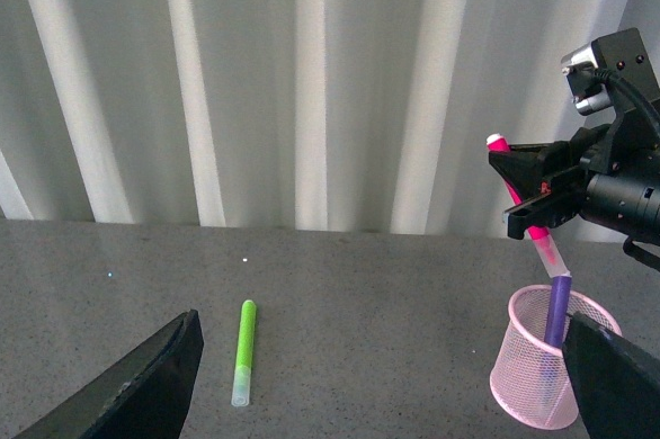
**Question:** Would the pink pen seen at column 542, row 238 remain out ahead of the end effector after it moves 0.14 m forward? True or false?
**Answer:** true

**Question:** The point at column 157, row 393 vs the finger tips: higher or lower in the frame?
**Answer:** lower

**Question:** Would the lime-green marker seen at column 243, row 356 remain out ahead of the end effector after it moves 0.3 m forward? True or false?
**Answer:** false

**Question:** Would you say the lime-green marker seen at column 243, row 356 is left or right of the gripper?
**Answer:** left

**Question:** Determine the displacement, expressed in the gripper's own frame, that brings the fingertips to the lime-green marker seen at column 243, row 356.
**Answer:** left 0.102 m, down 0.257 m and forward 0.249 m

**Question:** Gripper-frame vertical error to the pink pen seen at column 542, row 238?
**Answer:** down 0.101 m

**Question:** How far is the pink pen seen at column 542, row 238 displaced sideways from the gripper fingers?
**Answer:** right 0.146 m

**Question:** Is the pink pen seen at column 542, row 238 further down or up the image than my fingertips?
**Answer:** up

